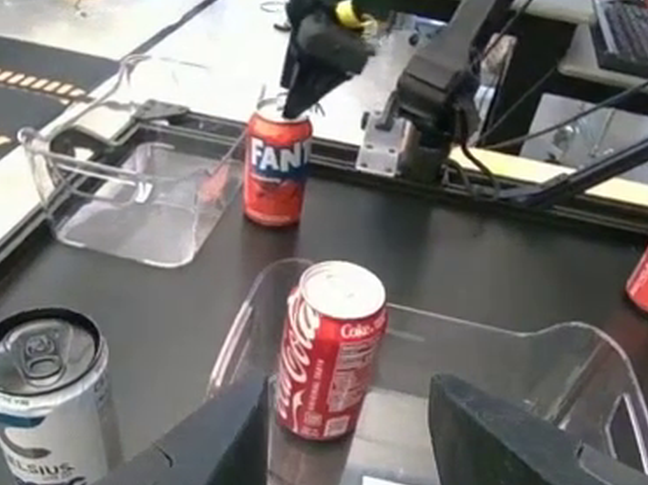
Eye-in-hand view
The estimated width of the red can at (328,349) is 0.062 meters.
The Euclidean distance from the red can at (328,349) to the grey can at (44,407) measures 0.166 meters.
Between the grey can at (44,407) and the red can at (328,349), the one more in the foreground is the grey can.
